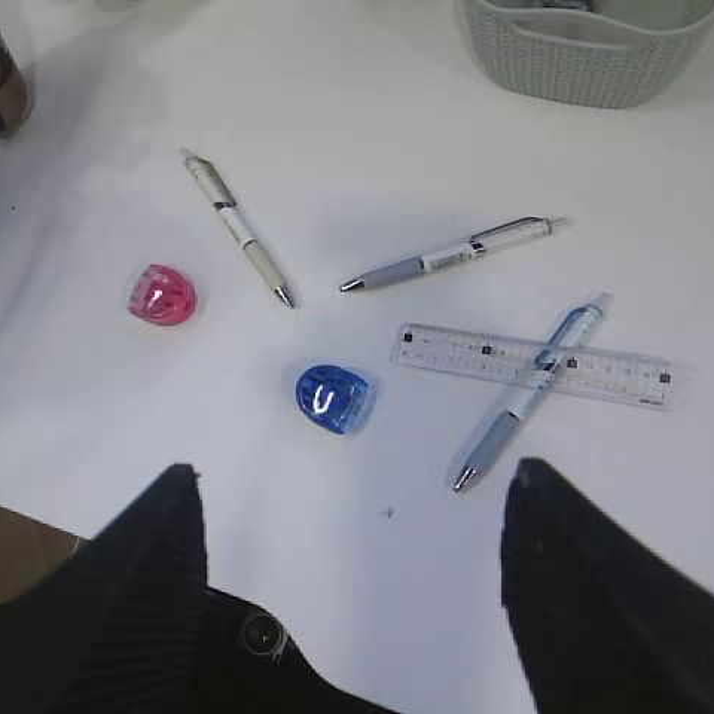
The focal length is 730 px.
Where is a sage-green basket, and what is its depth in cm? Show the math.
Pixel: (615, 55)
Opposite edges: (476, 54), (693, 54)
Size in pixels = 693 − 476 = 217 px
Real size ≈ 13.0 cm
Distance from the camera = focal length × real size ÷ size in pixels = 730 × 13.0 ÷ 217 = 43.7 cm
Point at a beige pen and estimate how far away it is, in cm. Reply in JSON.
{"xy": [201, 170], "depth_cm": 51.1}
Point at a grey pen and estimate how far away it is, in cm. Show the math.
Pixel: (576, 327)
Opposite edges: (456, 491), (601, 294)
Size in pixels = √((601 − 456)² + (491 − 294)²) = 245 px
Real size ≈ 14.9 cm
Distance from the camera = focal length × real size ÷ size in pixels = 730 × 14.9 ÷ 245 = 44.4 cm
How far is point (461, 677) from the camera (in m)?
0.394
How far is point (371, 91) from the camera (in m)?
0.519
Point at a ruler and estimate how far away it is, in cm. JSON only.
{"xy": [625, 378], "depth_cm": 42.4}
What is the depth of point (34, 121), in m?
0.560
